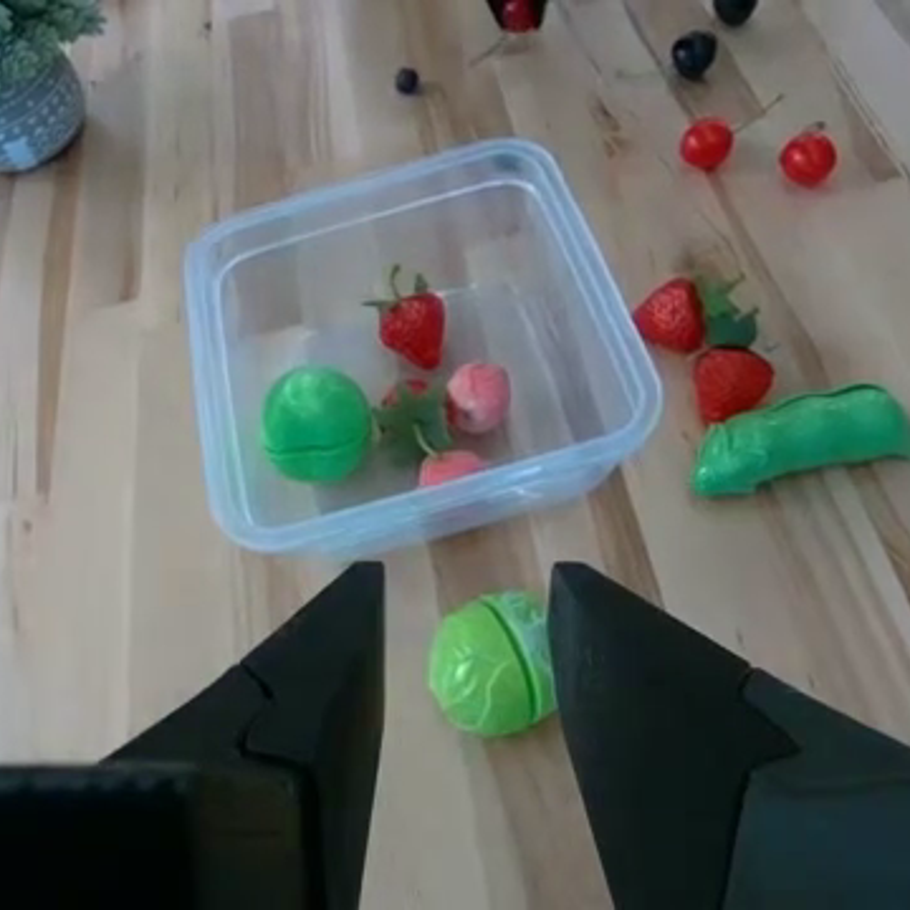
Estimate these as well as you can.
In which horizontal direction must the strawberry located at (731, 367) be translated to be centred in the frame? Answer: left
Tell me: which way should the gripper move sideways to avoid the round bright green toy fruit located at (489, 673), left or right? Answer: left
The green pod located at (825, 428) is the destination. Which way should the round bright green toy fruit located at (489, 673) be pushed: left or right? Answer: right
For the strawberry located at (731, 367) to reach the round bright green toy fruit located at (489, 673), which vertical direction in the image does it need to move? Answer: down
